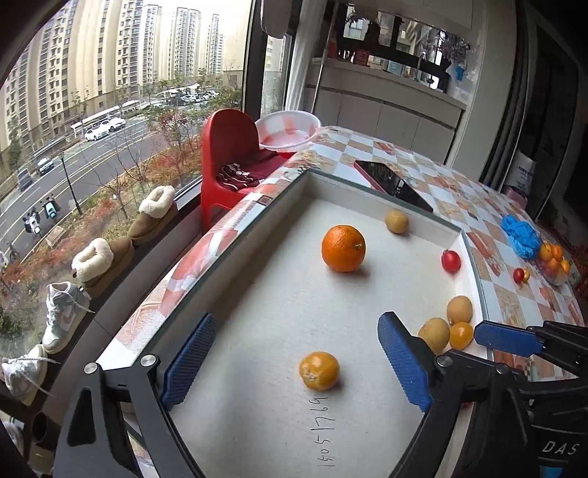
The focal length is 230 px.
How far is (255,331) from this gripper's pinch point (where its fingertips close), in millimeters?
34

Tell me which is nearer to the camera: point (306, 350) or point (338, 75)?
point (306, 350)

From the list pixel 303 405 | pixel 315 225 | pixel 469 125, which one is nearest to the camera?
pixel 303 405

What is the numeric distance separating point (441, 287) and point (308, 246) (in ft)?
0.464

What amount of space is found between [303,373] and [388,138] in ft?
5.587

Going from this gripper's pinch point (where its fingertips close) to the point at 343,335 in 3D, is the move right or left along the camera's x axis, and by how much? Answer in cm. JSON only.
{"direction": "right", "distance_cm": 3.3}

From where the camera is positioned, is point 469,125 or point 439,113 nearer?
point 469,125

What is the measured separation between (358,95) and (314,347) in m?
1.660

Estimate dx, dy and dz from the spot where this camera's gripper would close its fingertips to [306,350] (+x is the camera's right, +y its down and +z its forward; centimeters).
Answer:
(0.6, 2.8, 0.5)

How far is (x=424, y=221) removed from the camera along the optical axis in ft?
0.779

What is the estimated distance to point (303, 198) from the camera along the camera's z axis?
268 millimetres

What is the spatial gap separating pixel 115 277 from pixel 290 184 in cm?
66.7

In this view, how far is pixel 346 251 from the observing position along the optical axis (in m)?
0.171

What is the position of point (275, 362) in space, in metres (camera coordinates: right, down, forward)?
(-0.013, 0.068, 0.127)

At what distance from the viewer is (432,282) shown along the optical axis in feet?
0.646

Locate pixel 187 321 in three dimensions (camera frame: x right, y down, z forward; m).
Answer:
(-0.066, 0.043, 0.123)

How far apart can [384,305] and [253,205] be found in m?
0.171

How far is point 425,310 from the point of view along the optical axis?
0.171 meters

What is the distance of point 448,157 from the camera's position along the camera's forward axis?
1.297 meters

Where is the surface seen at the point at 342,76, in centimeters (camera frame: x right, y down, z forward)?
(31.5, -120.7, 119.5)

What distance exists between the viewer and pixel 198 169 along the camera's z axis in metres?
1.087

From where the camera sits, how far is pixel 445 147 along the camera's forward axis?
4.165ft

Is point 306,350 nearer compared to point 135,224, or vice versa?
point 306,350

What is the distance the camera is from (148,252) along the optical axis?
2.283 ft

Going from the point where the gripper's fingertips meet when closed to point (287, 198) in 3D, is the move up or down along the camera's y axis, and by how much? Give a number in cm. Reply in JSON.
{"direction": "up", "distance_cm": 8.9}

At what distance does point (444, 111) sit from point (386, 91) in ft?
1.430

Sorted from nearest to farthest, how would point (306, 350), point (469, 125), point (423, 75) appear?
point (306, 350)
point (469, 125)
point (423, 75)
